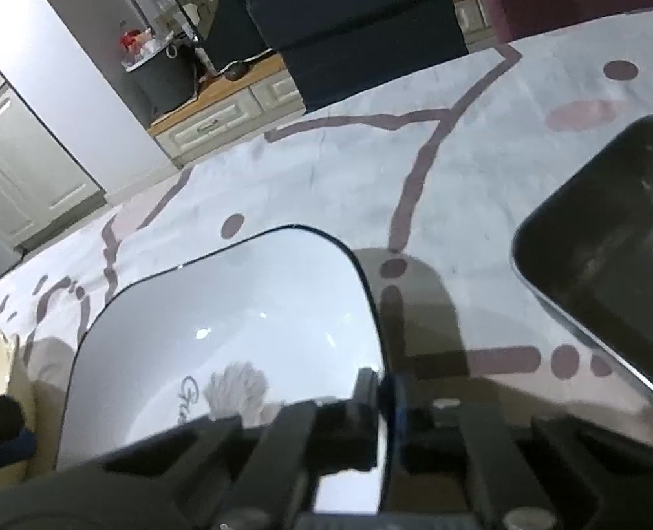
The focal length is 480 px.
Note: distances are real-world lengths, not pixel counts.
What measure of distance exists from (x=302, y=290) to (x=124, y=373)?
12.3 cm

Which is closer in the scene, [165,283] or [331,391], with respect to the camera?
[331,391]

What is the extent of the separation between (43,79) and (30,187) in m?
0.700

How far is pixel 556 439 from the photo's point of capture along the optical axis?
0.237ft

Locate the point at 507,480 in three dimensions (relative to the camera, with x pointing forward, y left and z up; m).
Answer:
(0.062, -0.026, -0.032)

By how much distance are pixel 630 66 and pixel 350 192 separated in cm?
20.1

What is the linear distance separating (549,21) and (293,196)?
4.963 ft

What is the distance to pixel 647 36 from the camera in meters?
0.254

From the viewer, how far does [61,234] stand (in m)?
2.466

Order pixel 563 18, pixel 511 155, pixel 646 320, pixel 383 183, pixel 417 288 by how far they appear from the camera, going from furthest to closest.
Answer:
1. pixel 563 18
2. pixel 383 183
3. pixel 511 155
4. pixel 417 288
5. pixel 646 320

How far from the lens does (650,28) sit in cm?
25.8

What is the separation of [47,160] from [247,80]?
1.135m

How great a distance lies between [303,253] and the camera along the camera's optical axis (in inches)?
8.11

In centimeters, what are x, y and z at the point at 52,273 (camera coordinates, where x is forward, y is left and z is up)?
(42.6, 27.6, -0.7)

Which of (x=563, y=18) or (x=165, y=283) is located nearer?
(x=165, y=283)

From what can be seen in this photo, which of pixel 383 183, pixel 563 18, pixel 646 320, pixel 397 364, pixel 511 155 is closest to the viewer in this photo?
pixel 646 320

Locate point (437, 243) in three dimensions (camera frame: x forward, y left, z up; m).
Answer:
(0.233, -0.054, 0.010)

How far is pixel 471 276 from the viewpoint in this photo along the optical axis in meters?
0.212

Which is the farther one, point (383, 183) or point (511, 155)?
point (383, 183)

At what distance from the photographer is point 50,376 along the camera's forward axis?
12.90 inches

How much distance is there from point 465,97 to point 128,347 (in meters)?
0.259

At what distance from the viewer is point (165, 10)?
196.9 cm

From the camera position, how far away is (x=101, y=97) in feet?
6.027
